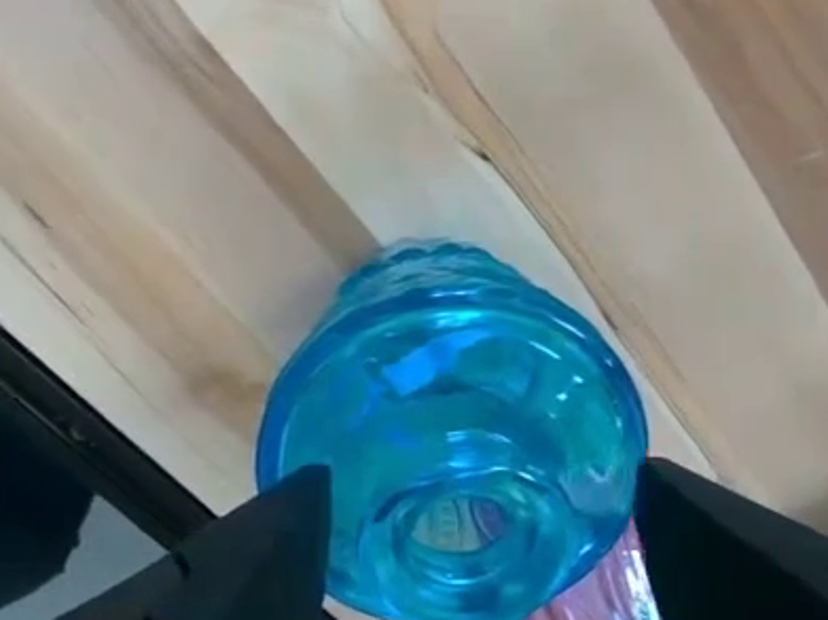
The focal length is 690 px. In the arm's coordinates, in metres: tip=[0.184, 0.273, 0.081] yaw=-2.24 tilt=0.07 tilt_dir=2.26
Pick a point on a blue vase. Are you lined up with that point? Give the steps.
Blue vase: pixel (454, 390)
Going straight down, the gripper lands at: (489, 490)
Offset right in the image ~ -0.006 m
Offset up in the image ~ 0.014 m
Image right, in the arm's axes = (cos(yaw), sin(yaw)) = (cos(-2.24), sin(-2.24)) = (-0.620, -0.784)
Image up, in the arm's axes = (-sin(yaw), cos(yaw)) = (0.784, -0.620)
Move = offset right * image right + offset up * image up = -0.006 * (-0.620, -0.784) + 0.014 * (0.784, -0.620) = (0.015, -0.004) m
Target = tip + move = (0.184, 0.273) + (0.015, -0.004) = (0.199, 0.269) m
Length of the move = sqrt(0.015**2 + (-0.004)**2) = 0.016 m
Lined up (within 0.02 m)? 0.016 < 0.02, so yes
